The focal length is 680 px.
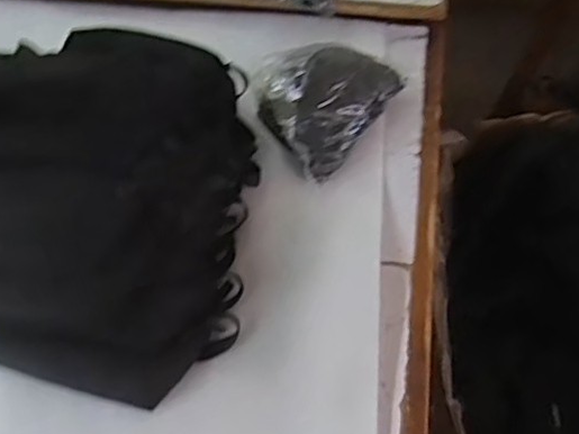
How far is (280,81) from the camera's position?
63.8cm

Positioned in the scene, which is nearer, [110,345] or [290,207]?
[110,345]

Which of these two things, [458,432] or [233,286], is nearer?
[233,286]

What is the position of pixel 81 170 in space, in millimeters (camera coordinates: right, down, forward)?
(-142, -32, 461)

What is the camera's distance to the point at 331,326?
558 millimetres

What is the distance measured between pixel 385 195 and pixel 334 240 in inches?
3.21

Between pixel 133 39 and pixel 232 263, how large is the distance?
237 millimetres

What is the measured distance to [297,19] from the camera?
78.6 cm

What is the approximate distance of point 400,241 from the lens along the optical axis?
0.63m

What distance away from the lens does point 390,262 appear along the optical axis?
62.8 cm

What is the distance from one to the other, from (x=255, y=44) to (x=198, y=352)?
408 millimetres

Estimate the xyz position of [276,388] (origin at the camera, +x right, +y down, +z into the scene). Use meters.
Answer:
(-0.011, 0.137, 0.536)

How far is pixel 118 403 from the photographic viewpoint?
1.756 feet

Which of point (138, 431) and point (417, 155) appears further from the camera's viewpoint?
point (417, 155)

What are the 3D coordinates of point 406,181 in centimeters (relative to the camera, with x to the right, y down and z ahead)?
(11.6, -3.5, 67.4)

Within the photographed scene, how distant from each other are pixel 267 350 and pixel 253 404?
46 mm

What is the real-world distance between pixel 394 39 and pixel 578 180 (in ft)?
1.04

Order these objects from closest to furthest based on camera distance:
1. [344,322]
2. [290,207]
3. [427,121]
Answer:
1. [344,322]
2. [290,207]
3. [427,121]

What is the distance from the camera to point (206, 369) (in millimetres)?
547

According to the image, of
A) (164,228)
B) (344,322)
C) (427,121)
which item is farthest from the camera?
(427,121)

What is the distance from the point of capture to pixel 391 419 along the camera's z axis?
1.757ft

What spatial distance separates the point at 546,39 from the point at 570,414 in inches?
36.81

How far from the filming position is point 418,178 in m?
0.68
